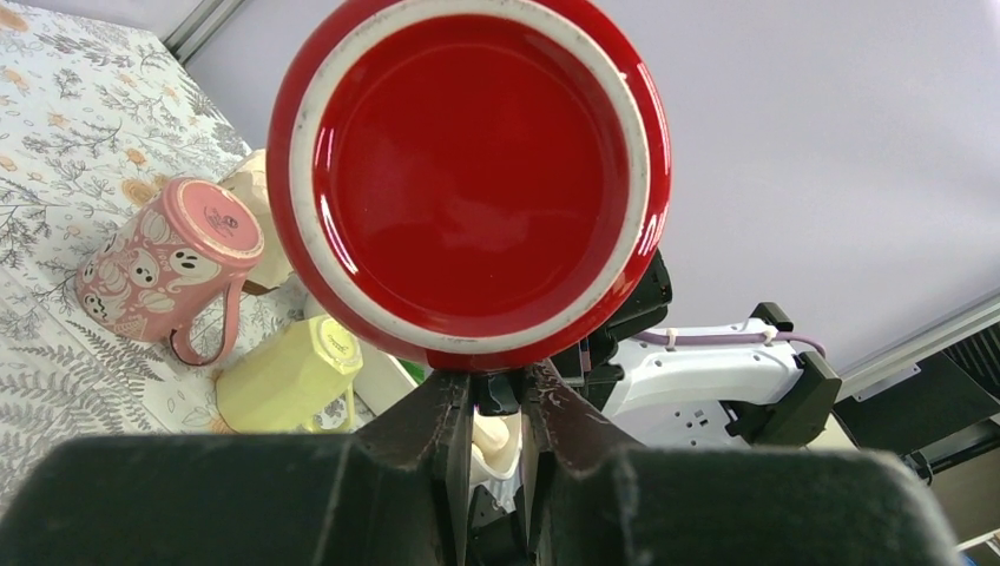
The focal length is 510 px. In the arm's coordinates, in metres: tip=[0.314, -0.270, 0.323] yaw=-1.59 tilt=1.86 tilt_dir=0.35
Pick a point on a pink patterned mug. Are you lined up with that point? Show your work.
Pink patterned mug: at (165, 277)
Going straight down, the gripper lands: below the picture
Gap right in the picture ≈ -0.106 m
Gap up in the picture ≈ 0.216 m
Picture right, in the arm's axes = (cos(yaw), sin(yaw)) = (cos(-1.59), sin(-1.59)) = (-0.019, -1.000)
Picture up, in the arm's axes = (-sin(yaw), cos(yaw)) = (1.000, -0.019)
Move = gap right × picture right + gap up × picture up = -0.106 × (-0.019, -1.000) + 0.216 × (1.000, -0.019) = (0.218, 0.102) m
Goal = tip + move = (0.314, -0.270) + (0.218, 0.102) = (0.532, -0.168) m
Distance to move = √(0.218² + 0.102²) = 0.241 m
Lined up (within 0.02 m)? 0.241 ≥ 0.02, so no
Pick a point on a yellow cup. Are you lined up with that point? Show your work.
Yellow cup: at (289, 377)
Going straight down, the gripper lands: below the picture
Gap right in the picture ≈ 0.013 m
Gap up in the picture ≈ 0.224 m
Picture right, in the arm's axes = (cos(yaw), sin(yaw)) = (cos(-1.59), sin(-1.59)) = (-0.019, -1.000)
Picture up, in the arm's axes = (-sin(yaw), cos(yaw)) = (1.000, -0.019)
Move = gap right × picture right + gap up × picture up = 0.013 × (-0.019, -1.000) + 0.224 × (1.000, -0.019) = (0.224, -0.017) m
Goal = tip + move = (0.314, -0.270) + (0.224, -0.017) = (0.538, -0.287) m
Distance to move = √(0.224² + (-0.017)²) = 0.225 m
Lined up (within 0.02 m)? 0.225 ≥ 0.02, so no
